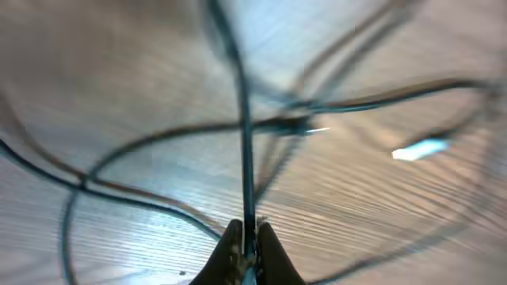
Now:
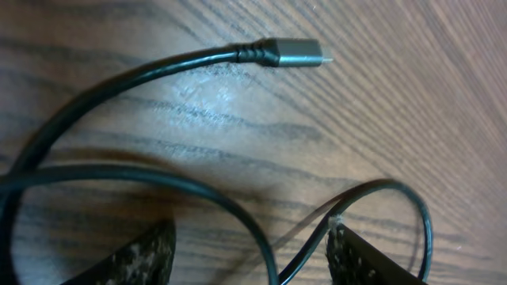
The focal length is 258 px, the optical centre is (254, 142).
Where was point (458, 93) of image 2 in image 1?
out of view
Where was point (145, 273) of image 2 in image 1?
on the gripper
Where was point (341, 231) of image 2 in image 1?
on the gripper
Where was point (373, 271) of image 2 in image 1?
on the gripper
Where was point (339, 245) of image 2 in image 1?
on the gripper
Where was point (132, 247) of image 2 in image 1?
on the gripper
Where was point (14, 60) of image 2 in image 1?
out of view
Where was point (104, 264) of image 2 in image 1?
on the gripper
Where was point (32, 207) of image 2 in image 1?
out of view
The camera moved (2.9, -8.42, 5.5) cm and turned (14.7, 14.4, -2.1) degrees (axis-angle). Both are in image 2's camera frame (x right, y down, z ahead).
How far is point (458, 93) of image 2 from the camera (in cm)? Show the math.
Same point in image 1: out of view, so can't triangulate
Estimated depth ≈ 16.9 cm
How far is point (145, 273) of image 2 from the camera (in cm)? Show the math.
Same point in image 1: it moves with the camera, so can't triangulate
Estimated depth ≈ 7.2 cm
